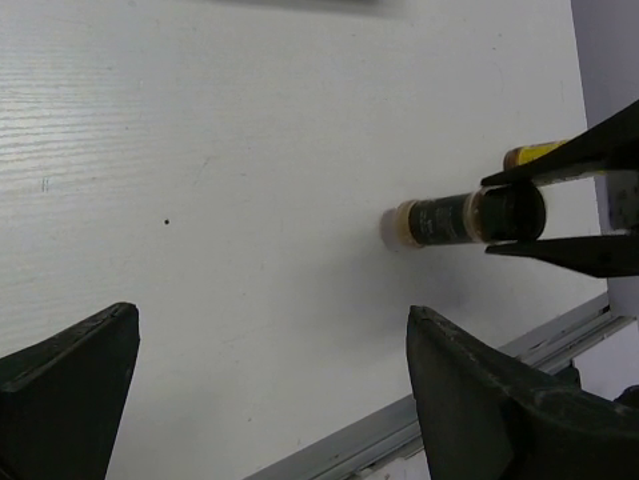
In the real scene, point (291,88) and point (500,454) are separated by thirteen inches, point to point.
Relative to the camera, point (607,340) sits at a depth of twenty-six inches.
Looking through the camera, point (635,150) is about eleven inches away.
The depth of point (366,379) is sixteen inches.
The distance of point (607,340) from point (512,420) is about twenty-seven inches.
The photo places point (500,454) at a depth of three inches.
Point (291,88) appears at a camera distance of fifteen inches.
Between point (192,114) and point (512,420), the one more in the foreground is point (512,420).
